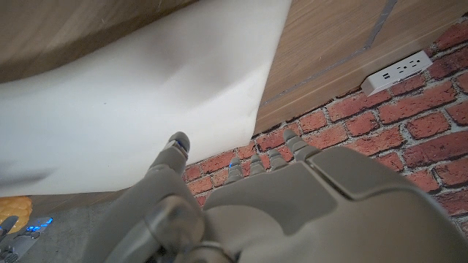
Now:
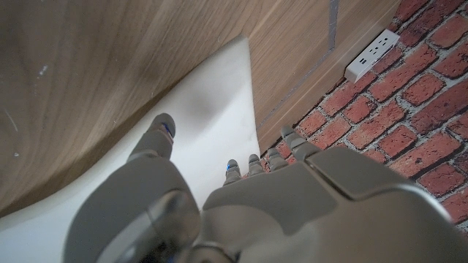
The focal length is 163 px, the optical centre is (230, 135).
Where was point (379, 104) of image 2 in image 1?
[381, 126]
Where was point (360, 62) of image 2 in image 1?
[383, 76]
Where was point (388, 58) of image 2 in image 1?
[410, 83]
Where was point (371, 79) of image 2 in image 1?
[384, 99]
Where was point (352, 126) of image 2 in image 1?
[348, 137]
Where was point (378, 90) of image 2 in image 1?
[386, 112]
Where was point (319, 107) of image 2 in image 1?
[325, 109]
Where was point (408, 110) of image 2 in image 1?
[406, 141]
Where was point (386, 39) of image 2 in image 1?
[418, 62]
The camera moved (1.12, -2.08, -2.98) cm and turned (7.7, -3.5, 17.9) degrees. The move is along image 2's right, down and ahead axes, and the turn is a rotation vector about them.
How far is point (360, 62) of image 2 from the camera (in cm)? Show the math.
In image 1: (383, 76)
Lens distortion: small, but non-square pixels can throw off triangulation
Depth by eye ≈ 50.8 cm
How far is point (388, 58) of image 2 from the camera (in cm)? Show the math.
In image 1: (410, 83)
Lens distortion: small, but non-square pixels can throw off triangulation
Depth by eye ≈ 54.3 cm
